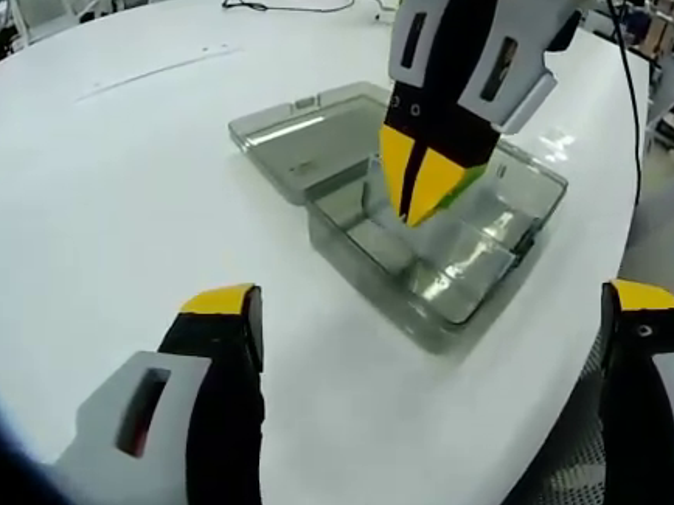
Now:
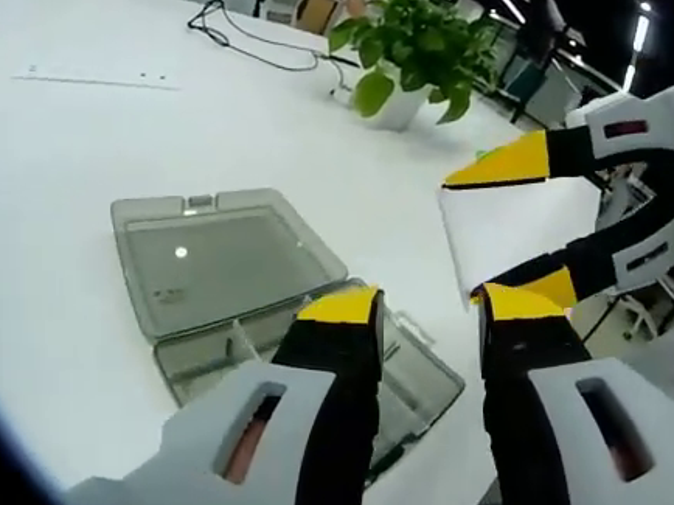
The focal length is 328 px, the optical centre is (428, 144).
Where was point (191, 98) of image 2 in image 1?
[257, 51]
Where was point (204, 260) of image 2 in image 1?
[323, 139]
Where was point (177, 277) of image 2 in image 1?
[304, 156]
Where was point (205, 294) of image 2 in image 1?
[333, 160]
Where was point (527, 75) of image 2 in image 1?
out of view
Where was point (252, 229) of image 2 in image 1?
[355, 111]
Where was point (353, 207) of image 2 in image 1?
hidden
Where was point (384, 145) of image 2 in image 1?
hidden
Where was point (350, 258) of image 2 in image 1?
hidden
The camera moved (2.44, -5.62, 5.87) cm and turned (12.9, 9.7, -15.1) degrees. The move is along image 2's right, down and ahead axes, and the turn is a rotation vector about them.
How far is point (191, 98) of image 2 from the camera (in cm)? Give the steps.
Same point in image 1: (257, 51)
Lens distortion: too large to triangulate
Depth ≈ 36.4 cm
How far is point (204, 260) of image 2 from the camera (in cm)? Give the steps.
Same point in image 1: (323, 139)
Lens distortion: too large to triangulate
Depth ≈ 17.7 cm
